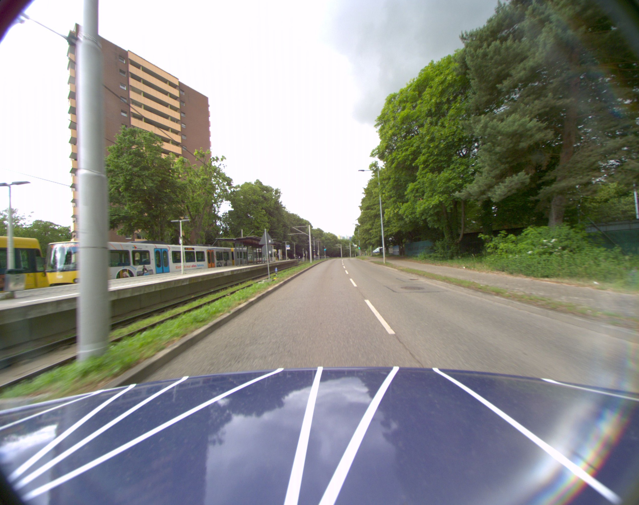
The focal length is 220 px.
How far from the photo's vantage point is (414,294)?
8230 mm

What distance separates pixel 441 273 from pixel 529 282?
4.39m

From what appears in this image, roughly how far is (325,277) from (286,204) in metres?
55.6

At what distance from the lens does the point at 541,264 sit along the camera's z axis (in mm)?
8983

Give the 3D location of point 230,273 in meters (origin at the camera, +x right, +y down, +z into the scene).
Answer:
(-6.97, 1.40, 17.28)

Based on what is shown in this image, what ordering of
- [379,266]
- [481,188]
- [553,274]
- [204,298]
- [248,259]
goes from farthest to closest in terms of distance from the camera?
[248,259]
[379,266]
[204,298]
[481,188]
[553,274]

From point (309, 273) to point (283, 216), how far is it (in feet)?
180

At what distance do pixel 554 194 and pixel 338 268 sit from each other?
595 inches

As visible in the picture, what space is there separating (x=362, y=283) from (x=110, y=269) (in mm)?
16013

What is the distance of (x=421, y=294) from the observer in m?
8.23

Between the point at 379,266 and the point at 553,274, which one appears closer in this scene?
the point at 553,274

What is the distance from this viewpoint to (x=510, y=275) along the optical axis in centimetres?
995

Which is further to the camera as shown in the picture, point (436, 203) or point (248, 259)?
point (248, 259)

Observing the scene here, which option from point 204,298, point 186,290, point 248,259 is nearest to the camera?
point 204,298

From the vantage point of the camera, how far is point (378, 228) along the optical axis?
1187 inches

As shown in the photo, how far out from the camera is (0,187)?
7.61m

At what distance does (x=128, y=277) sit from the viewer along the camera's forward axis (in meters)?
15.7

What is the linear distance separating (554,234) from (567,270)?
2.35 metres

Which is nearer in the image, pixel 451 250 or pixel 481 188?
pixel 481 188

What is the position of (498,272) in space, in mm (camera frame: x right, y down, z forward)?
(8664, 869, 10921)

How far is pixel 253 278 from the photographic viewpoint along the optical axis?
22.2 m

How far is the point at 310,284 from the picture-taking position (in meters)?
12.0

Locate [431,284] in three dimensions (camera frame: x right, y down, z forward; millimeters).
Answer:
(5018, 1334, 10164)
